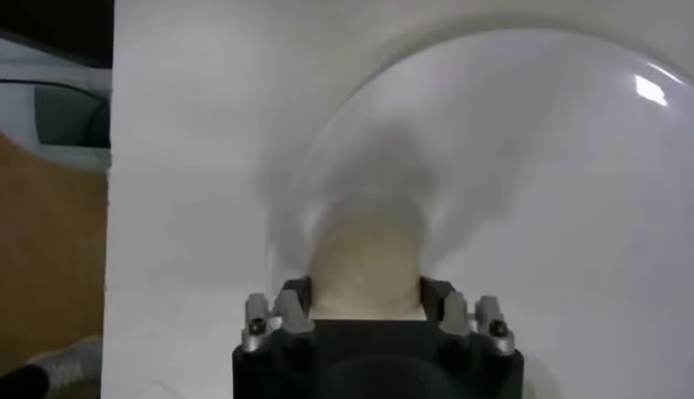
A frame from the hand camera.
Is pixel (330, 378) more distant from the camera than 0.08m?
Yep
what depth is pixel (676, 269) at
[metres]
0.237m
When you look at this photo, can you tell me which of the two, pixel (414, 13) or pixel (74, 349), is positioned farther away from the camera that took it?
Pixel (74, 349)
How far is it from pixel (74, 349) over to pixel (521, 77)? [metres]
1.245m
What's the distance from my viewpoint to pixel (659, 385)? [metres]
0.240m
